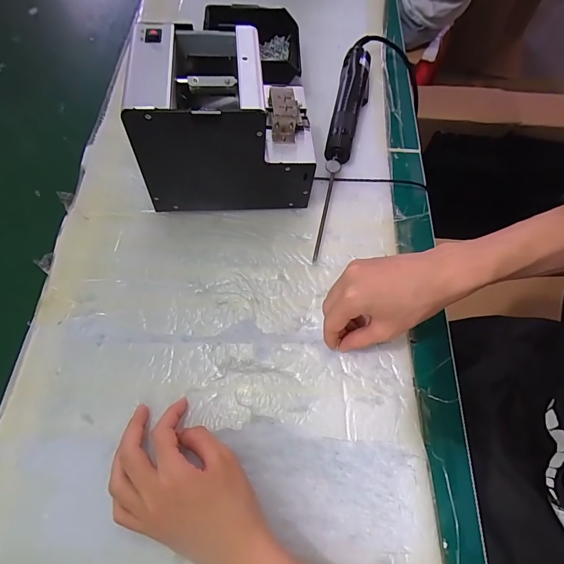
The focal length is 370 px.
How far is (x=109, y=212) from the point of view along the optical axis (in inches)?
17.26

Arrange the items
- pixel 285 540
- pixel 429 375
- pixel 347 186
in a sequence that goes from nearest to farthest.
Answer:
pixel 285 540, pixel 429 375, pixel 347 186

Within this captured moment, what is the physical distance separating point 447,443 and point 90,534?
1.043 feet

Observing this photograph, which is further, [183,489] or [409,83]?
[409,83]

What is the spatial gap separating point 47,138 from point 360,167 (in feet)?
1.408

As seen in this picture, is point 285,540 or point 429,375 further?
point 429,375

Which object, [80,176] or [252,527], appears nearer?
[252,527]

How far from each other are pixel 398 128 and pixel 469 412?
385 millimetres

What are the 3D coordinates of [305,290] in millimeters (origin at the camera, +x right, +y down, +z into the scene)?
(26, 9, 405)

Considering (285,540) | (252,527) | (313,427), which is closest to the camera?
(252,527)

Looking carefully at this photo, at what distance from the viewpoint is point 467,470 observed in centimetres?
33.9

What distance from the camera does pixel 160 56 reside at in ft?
1.138

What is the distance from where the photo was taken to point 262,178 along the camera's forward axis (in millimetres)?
397

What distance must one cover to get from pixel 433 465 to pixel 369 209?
0.284 m

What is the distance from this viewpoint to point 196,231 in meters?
0.432

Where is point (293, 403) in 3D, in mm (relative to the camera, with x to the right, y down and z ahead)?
(11, 115, 351)

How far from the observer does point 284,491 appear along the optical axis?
317 millimetres

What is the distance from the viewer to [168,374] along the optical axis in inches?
14.14

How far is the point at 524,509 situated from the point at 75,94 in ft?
2.433

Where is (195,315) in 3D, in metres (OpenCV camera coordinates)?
(-0.090, 0.034, 0.386)

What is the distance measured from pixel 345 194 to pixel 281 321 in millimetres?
187

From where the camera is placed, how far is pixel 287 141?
1.308ft

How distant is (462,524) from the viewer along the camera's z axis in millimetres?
319
